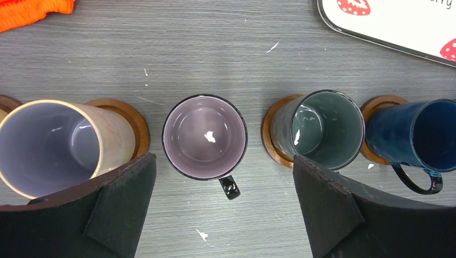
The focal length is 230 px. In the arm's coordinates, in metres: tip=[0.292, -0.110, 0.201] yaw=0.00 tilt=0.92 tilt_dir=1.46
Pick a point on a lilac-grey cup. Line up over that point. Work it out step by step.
Lilac-grey cup: pixel (205, 128)
Going straight down, the gripper lands at: (208, 148)
Error right in the picture ≈ -0.005 m
Error up in the picture ≈ 0.027 m
Picture right, in the arm's axes = (cos(yaw), sin(yaw)) = (cos(0.00), sin(0.00)) = (1.000, 0.000)
Picture up, in the arm's axes = (-sin(yaw), cos(yaw)) = (0.000, 1.000)
Move = error right × picture right + error up × picture up = -0.005 × (1.000, 0.000) + 0.027 × (0.000, 1.000) = (-0.005, 0.027) m
New position = tip + move = (0.292, -0.110) + (-0.005, 0.027) = (0.287, -0.083) m
Distance to move = √((-0.005)² + 0.027²) = 0.027 m
Lined up before the move (within 0.02 m)? 0.027 ≥ 0.02, so no
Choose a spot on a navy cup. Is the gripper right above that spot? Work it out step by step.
Navy cup: pixel (411, 129)
Going straight down, the gripper lands at: (208, 148)
Error right in the picture ≈ 0.235 m
Error up in the picture ≈ 0.023 m
Picture right, in the arm's axes = (cos(yaw), sin(yaw)) = (cos(0.00), sin(0.00)) = (1.000, 0.000)
Picture up, in the arm's axes = (-sin(yaw), cos(yaw)) = (0.000, 1.000)
Move = error right × picture right + error up × picture up = 0.235 × (1.000, 0.000) + 0.023 × (0.000, 1.000) = (0.235, 0.023) m
New position = tip + move = (0.292, -0.110) + (0.235, 0.023) = (0.527, -0.087) m
Distance to move = √(0.235² + 0.023²) = 0.236 m
Lined up (within 0.02 m)? 0.236 ≥ 0.02, so no
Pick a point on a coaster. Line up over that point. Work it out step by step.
Coaster: pixel (380, 102)
Going straight down, the gripper lands at: (208, 148)
Error right in the picture ≈ 0.265 m
Error up in the picture ≈ 0.068 m
Picture right, in the arm's axes = (cos(yaw), sin(yaw)) = (cos(0.00), sin(0.00)) = (1.000, 0.000)
Picture up, in the arm's axes = (-sin(yaw), cos(yaw)) = (0.000, 1.000)
Move = error right × picture right + error up × picture up = 0.265 × (1.000, 0.000) + 0.068 × (0.000, 1.000) = (0.265, 0.068) m
New position = tip + move = (0.292, -0.110) + (0.265, 0.068) = (0.557, -0.042) m
Distance to move = √(0.265² + 0.068²) = 0.274 m
Lined up before the move (within 0.02 m)? 0.274 ≥ 0.02, so no
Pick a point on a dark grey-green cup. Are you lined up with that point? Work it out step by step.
Dark grey-green cup: pixel (317, 123)
Going straight down, the gripper lands at: (208, 148)
Error right in the picture ≈ 0.161 m
Error up in the picture ≈ 0.035 m
Picture right, in the arm's axes = (cos(yaw), sin(yaw)) = (cos(0.00), sin(0.00)) = (1.000, 0.000)
Picture up, in the arm's axes = (-sin(yaw), cos(yaw)) = (0.000, 1.000)
Move = error right × picture right + error up × picture up = 0.161 × (1.000, 0.000) + 0.035 × (0.000, 1.000) = (0.161, 0.035) m
New position = tip + move = (0.292, -0.110) + (0.161, 0.035) = (0.453, -0.075) m
Distance to move = √(0.161² + 0.035²) = 0.165 m
Lined up (within 0.02 m)? 0.165 ≥ 0.02, so no
